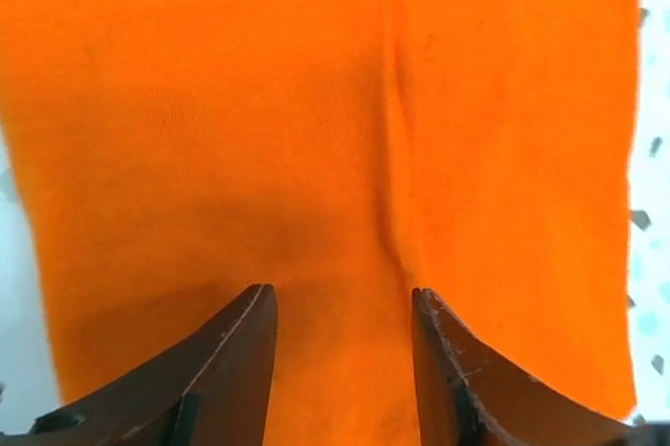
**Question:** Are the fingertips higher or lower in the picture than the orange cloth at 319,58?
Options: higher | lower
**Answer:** lower

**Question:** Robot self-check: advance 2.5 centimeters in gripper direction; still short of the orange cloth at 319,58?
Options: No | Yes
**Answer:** Yes

